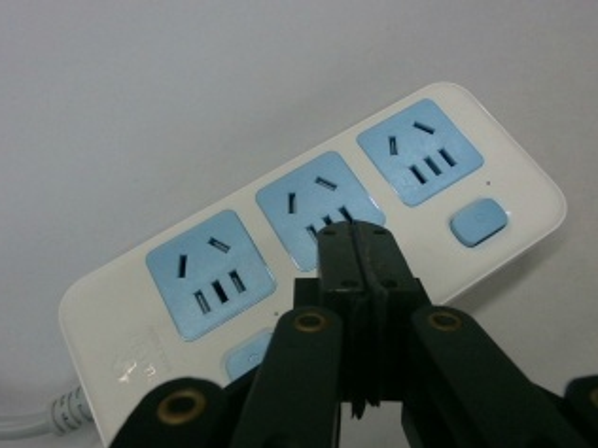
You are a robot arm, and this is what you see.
Input: The blue button — how wide is it in reality?
Output: About 13mm across.
Input: What depth does the camera see the blue button at?
Output: Close to 136mm.
